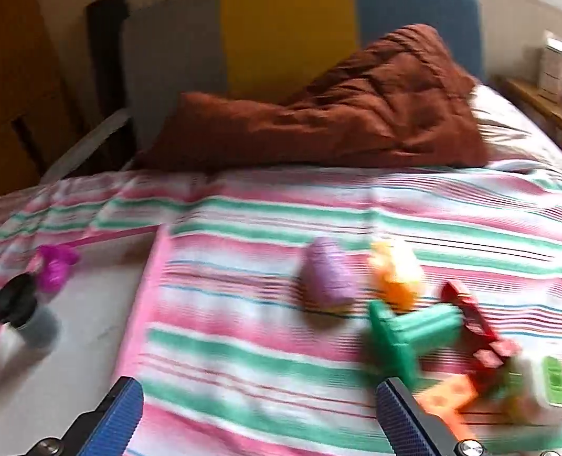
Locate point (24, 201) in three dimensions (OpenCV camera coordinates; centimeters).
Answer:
(-54.2, -8.7, 53.5)

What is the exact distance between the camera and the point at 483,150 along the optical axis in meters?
0.416

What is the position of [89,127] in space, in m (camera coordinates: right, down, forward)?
(-0.910, -0.541, 1.336)

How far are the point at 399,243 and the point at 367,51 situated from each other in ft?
1.529

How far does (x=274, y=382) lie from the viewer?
0.205 meters

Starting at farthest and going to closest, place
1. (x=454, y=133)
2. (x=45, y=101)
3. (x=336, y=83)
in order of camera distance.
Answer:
(x=45, y=101) → (x=336, y=83) → (x=454, y=133)

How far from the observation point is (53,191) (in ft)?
1.695

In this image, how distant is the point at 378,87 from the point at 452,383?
436mm

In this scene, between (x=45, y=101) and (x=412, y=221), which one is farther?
(x=45, y=101)

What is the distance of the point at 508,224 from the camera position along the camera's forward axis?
31.3 centimetres

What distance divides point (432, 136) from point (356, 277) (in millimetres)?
251

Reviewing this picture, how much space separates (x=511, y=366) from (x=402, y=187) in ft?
0.796

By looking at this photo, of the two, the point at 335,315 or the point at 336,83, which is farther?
the point at 336,83

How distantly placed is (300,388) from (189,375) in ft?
0.271

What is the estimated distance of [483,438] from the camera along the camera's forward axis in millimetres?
153

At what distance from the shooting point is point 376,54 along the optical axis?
1.741ft

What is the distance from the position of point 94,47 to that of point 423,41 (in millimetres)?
1102

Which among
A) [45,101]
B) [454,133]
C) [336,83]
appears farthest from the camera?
[45,101]

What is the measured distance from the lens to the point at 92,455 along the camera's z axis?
0.188ft

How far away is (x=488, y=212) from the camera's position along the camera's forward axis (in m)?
0.329

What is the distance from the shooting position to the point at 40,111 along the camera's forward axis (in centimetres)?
105.2

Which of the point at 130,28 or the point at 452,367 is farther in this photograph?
the point at 130,28

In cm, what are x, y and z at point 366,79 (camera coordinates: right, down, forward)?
(14.2, -25.4, 48.9)
